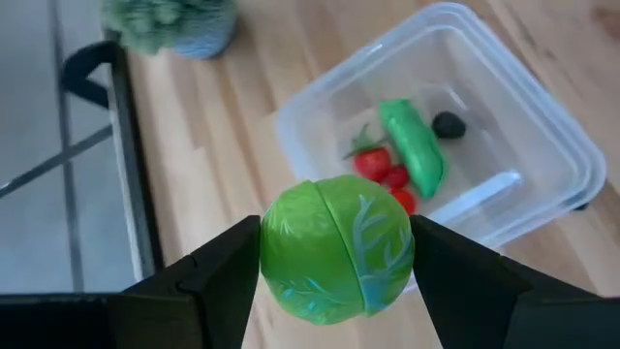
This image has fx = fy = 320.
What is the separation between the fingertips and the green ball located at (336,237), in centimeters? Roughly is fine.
2 centimeters
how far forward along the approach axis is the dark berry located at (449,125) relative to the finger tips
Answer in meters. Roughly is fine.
0.16 meters
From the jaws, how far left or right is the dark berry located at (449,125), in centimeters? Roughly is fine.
10 centimeters right
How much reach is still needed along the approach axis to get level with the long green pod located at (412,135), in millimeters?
154 millimeters
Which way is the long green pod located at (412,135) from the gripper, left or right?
right
